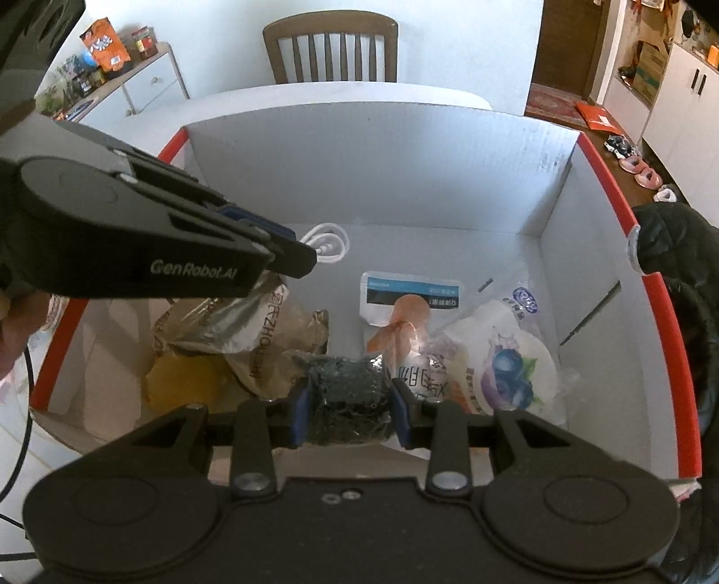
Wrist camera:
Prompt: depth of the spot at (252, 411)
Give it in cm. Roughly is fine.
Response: About 8 centimetres

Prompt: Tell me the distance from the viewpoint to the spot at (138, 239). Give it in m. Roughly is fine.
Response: About 0.06 metres

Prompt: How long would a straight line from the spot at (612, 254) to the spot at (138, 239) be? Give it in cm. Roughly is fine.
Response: About 20 centimetres

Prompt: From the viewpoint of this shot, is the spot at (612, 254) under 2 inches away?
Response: No

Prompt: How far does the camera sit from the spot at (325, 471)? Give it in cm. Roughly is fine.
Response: About 18 centimetres

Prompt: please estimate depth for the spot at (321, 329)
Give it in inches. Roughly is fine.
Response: About 8 inches

